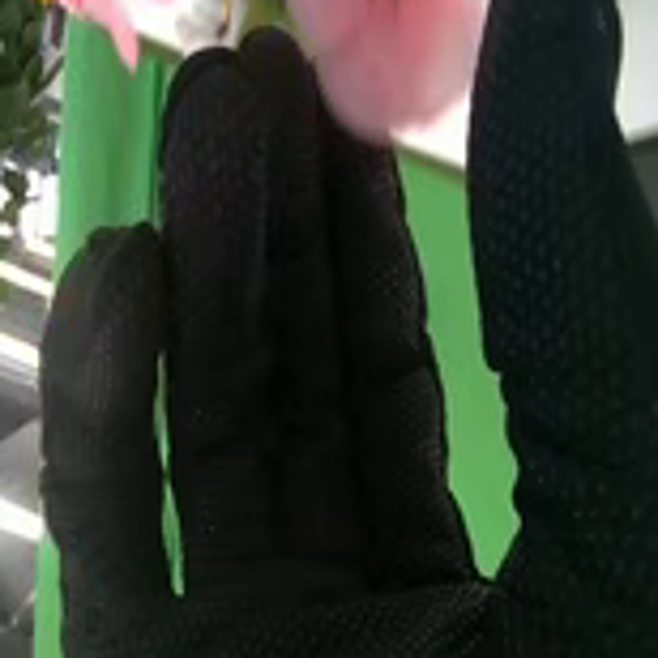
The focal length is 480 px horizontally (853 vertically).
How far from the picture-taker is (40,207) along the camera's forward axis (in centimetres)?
281.5

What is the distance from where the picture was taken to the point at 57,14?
2.79m

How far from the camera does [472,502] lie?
1259 millimetres

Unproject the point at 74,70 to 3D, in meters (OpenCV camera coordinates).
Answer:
(-0.656, -0.375, 1.193)

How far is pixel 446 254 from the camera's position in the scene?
1214 millimetres

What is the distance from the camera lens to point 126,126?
47.95 inches

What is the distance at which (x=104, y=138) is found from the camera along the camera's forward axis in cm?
121.2

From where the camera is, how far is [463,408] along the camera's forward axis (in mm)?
1244

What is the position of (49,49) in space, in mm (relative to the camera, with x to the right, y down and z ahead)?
(-1673, -942, 2753)

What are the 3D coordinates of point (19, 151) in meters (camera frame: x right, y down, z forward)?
(-1.746, -0.563, 2.585)

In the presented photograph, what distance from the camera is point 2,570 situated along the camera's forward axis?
11.273 feet

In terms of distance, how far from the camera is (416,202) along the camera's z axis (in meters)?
1.20
